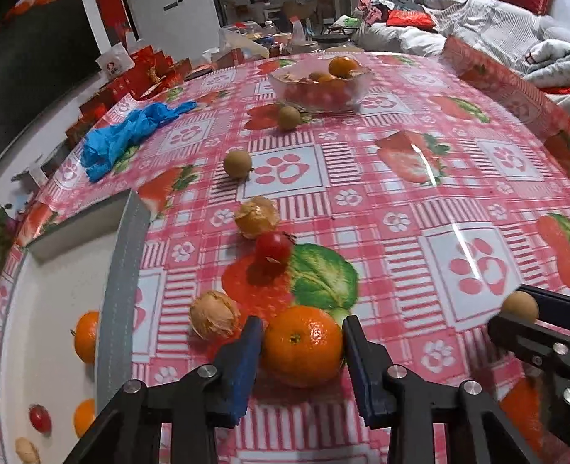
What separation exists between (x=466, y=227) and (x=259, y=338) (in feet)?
0.524

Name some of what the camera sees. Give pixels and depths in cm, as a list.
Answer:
- grey wall (120, 305): 14.3 cm
- husked fruit (256, 217): 16.0 cm
- orange mandarin (302, 344): 9.9 cm
- blue glove (126, 137): 32.0 cm
- walnut (213, 314): 12.5 cm
- cherry tomato (272, 246): 14.8 cm

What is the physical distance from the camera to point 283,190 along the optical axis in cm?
20.4

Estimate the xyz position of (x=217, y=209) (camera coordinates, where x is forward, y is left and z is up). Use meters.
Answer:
(0.205, 0.055, 0.019)

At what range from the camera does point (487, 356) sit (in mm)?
98

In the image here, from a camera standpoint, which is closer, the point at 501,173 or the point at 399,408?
the point at 399,408

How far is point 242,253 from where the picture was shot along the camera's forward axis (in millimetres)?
172

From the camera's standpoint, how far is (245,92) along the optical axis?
0.374 metres

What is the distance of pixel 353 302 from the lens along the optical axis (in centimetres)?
13.7

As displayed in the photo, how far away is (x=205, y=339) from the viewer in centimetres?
12.6

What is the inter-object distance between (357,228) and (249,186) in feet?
0.324

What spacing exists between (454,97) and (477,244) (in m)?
0.292

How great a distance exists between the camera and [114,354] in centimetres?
11.9

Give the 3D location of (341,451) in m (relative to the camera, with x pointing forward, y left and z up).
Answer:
(0.088, -0.025, -0.105)

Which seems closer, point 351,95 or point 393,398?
point 393,398

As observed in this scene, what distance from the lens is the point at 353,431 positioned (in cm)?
9.3

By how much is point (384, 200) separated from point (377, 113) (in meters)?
0.152

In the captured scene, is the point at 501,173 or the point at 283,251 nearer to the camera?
the point at 283,251
